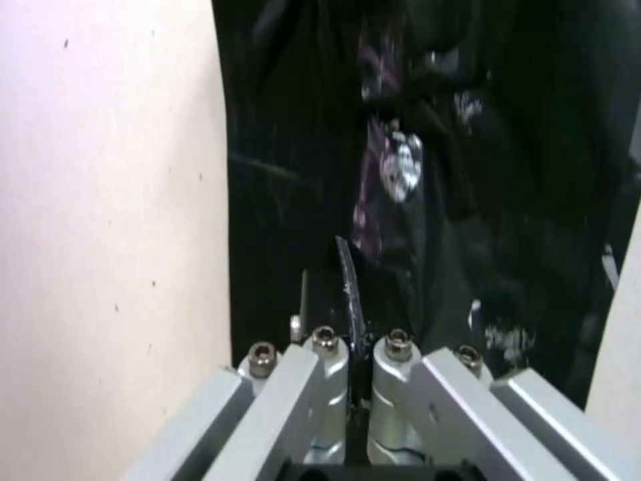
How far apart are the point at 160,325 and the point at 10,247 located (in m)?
0.23

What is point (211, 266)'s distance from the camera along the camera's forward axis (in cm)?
32.9

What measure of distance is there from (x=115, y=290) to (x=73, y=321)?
0.311 feet

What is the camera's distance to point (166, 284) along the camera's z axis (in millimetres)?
355

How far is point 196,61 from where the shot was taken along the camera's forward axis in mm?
270

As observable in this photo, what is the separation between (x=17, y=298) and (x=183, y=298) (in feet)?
0.93

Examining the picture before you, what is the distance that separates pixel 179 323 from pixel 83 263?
13.7cm

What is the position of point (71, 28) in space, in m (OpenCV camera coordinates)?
(-0.233, -0.150, 0.298)

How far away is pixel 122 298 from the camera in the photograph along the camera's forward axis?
15.00 inches

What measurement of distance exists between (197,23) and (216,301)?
0.646 feet

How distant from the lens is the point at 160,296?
1.188 feet

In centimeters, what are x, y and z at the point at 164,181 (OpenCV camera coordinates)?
(-15.5, -4.5, 31.7)

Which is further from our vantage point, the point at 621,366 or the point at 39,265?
the point at 39,265

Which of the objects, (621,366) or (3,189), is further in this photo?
(3,189)

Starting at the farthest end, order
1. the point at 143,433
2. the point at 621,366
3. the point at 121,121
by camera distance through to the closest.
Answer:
the point at 143,433 > the point at 121,121 > the point at 621,366

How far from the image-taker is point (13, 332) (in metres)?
0.46

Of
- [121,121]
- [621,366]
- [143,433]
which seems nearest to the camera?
[621,366]

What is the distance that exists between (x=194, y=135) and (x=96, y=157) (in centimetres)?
12.8

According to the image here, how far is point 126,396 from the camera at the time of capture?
425mm

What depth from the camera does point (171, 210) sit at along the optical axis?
0.33 metres

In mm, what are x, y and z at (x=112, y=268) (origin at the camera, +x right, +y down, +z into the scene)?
(-244, 23, 374)

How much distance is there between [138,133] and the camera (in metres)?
0.31

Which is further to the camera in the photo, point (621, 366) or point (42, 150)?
point (42, 150)
